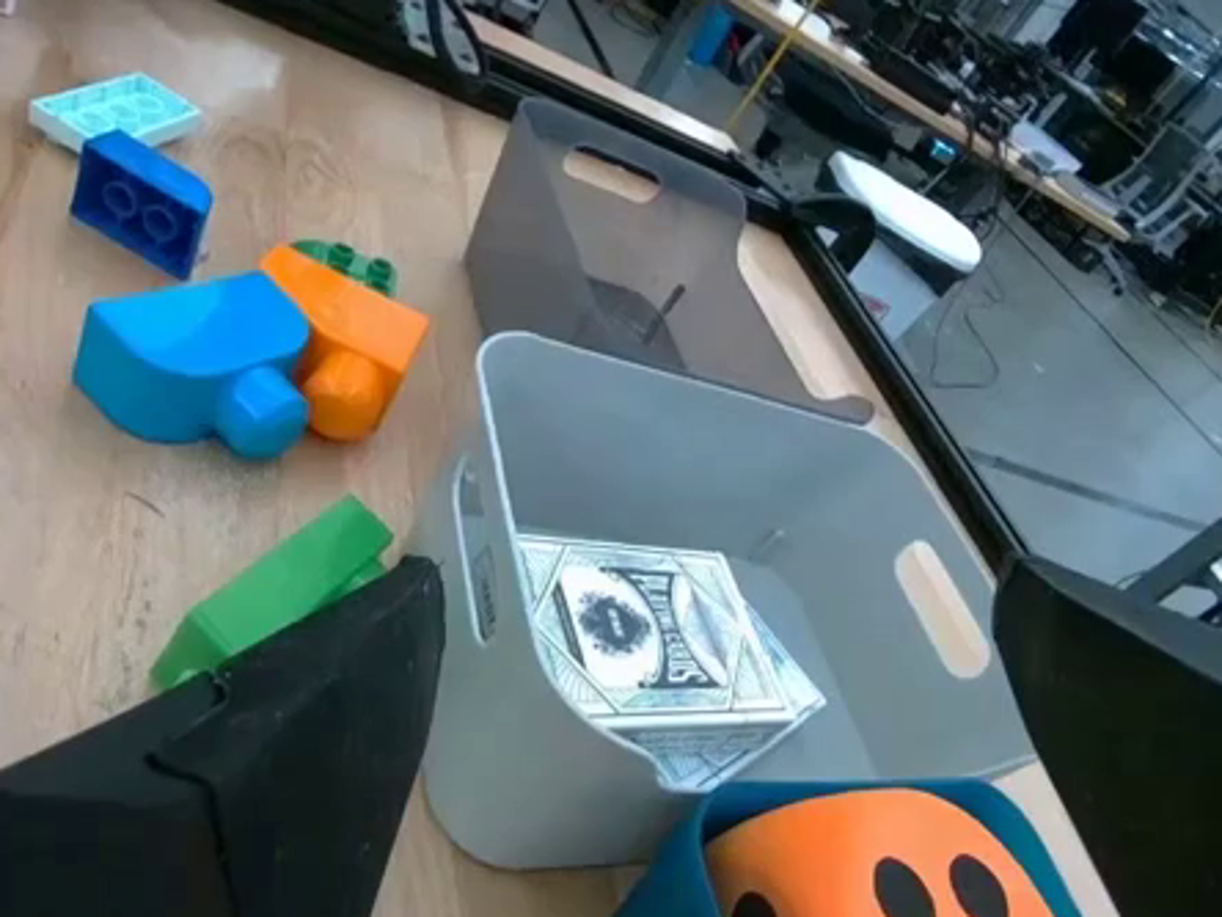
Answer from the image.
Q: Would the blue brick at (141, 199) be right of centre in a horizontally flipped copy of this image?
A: yes
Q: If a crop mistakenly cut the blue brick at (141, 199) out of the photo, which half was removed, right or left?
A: left
